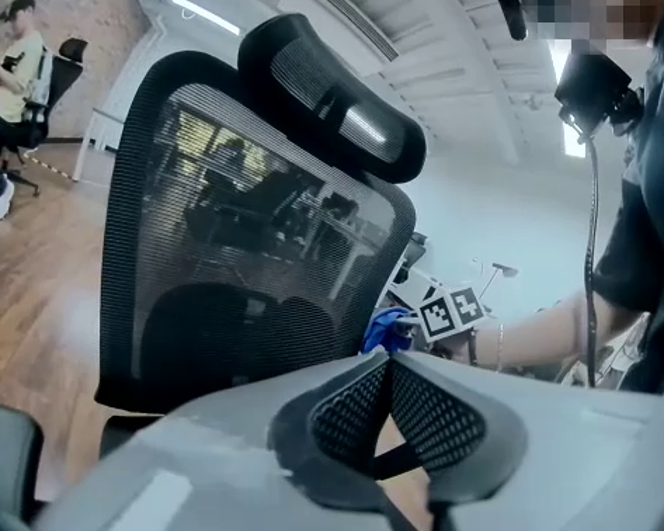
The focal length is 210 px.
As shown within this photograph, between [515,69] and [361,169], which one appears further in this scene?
[515,69]

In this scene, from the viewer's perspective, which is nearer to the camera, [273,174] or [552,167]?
[273,174]

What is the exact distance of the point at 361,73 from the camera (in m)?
2.170

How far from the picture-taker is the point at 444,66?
160.5 centimetres

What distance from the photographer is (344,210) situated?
0.377 metres

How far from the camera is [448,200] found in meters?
2.875

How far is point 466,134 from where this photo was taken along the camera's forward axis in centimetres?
252.1

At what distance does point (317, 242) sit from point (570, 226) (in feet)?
9.395

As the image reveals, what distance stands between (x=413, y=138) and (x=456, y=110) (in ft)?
9.995

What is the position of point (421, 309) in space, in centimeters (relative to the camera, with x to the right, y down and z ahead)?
(14.5, 7.6, 32.6)

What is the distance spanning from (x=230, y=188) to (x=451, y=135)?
3.886 m

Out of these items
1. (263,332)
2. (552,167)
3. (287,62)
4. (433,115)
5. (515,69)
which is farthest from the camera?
(433,115)

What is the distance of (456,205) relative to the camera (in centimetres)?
273.7

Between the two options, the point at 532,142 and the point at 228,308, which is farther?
the point at 532,142

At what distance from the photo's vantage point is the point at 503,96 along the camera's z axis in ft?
4.379

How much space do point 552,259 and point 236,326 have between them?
2871 mm

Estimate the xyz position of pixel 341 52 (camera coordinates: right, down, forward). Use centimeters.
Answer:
(-4.2, -257.2, 191.7)

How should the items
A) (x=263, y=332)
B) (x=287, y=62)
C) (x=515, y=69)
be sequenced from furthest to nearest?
(x=515, y=69), (x=263, y=332), (x=287, y=62)

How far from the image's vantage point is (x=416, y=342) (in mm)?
340

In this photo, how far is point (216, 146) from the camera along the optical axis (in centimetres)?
25.8

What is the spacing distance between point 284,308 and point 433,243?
312.1cm

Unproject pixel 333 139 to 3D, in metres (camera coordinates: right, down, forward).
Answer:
(-0.005, -0.209, 0.324)

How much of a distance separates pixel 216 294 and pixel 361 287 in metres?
0.261
